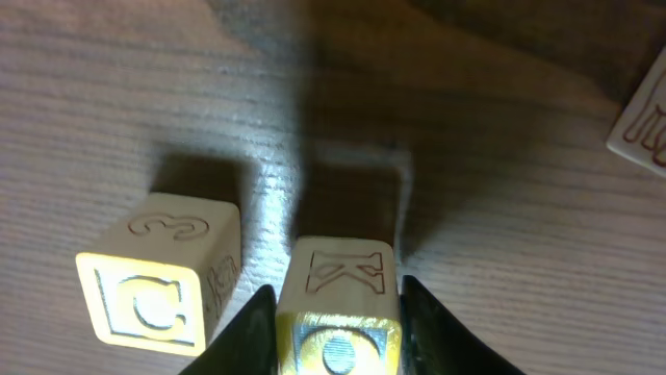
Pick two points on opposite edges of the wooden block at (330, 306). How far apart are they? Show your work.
True span: about 2.9 cm
Opposite edges: (278, 306), (399, 306)
Apparent span = 399 - 278 = 121 px
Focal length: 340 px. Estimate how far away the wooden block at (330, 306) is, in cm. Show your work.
Distance from the camera = focal length * true span / apparent span = 340 * 2.9 / 121 = 8.1 cm
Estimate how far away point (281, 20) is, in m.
0.08
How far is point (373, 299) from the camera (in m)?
0.08
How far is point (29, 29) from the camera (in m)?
0.09
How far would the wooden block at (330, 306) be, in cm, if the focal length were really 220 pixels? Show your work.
Distance from the camera = focal length * true span / apparent span = 220 * 2.9 / 121 = 5.3 cm
